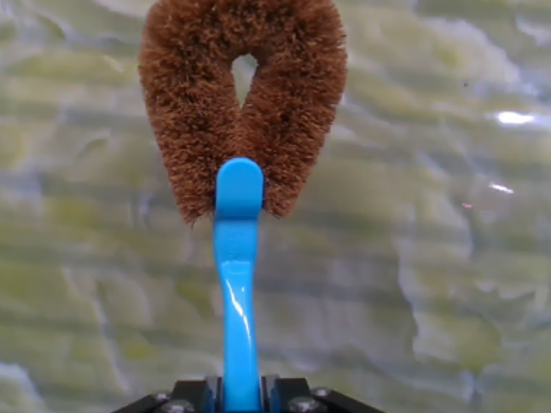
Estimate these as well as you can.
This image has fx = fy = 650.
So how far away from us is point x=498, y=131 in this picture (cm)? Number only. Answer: 35.5
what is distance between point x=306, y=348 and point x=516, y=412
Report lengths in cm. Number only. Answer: 12.5
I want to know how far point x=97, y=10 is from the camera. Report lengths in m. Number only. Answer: 0.347
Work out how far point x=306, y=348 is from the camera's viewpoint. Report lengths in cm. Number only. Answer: 37.5
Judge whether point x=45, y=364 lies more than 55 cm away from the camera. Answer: no
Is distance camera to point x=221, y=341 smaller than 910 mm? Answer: yes
